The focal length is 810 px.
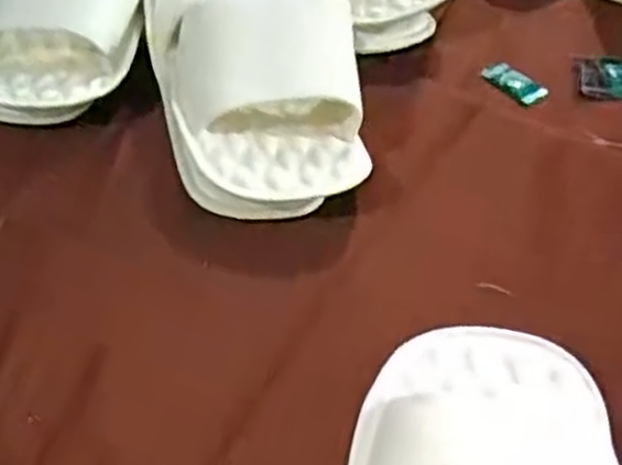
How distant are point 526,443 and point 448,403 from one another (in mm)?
35

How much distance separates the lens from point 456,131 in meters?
0.529

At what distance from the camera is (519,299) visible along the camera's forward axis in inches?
17.24

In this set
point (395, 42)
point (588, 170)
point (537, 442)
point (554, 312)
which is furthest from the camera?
point (395, 42)

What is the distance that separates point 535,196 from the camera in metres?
0.487

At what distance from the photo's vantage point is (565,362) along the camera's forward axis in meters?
0.383

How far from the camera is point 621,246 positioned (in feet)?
1.517

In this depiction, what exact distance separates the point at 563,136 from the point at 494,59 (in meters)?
0.090

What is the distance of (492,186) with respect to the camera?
49.3 cm

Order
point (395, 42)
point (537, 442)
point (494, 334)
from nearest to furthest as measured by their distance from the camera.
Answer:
1. point (537, 442)
2. point (494, 334)
3. point (395, 42)

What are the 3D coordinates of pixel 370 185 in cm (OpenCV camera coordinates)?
(3.6, -2.9, 49.3)

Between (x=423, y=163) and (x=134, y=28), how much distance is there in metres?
0.212

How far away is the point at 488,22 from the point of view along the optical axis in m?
0.619

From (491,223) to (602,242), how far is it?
6.3 cm

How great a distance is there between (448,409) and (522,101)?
10.83 inches

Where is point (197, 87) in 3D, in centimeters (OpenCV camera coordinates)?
(-6.7, -8.5, 47.4)

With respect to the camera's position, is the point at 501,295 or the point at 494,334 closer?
the point at 494,334

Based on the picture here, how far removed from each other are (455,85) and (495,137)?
59mm

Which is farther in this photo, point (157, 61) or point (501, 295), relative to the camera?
point (157, 61)

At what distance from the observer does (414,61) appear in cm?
57.9

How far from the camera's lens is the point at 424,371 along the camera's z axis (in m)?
0.369

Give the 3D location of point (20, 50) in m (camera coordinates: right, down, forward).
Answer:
(-0.193, -0.121, 0.534)

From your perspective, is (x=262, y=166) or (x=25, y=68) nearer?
(x=262, y=166)
